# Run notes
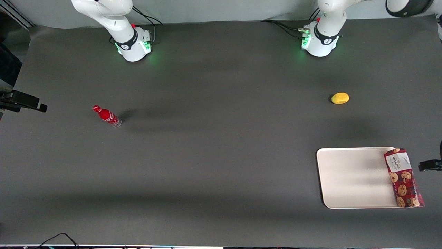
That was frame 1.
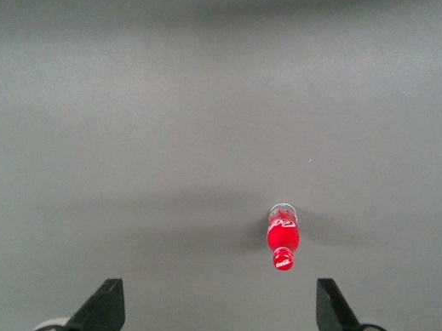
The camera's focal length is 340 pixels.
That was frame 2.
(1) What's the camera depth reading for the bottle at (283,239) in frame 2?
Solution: approximately 536 mm
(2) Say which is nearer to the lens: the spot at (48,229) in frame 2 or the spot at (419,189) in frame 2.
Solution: the spot at (419,189) in frame 2
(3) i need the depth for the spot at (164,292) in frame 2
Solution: approximately 684 mm
